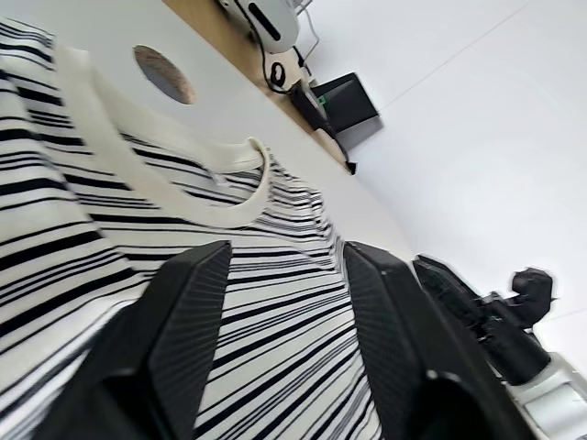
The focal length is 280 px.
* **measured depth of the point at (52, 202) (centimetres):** 10.3
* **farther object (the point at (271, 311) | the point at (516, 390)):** point at (516, 390)
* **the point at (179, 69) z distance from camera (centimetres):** 22.9
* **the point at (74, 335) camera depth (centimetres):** 9.0
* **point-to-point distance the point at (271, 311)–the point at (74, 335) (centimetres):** 10.4
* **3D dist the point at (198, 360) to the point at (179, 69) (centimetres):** 24.2
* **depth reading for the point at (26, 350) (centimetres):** 7.8
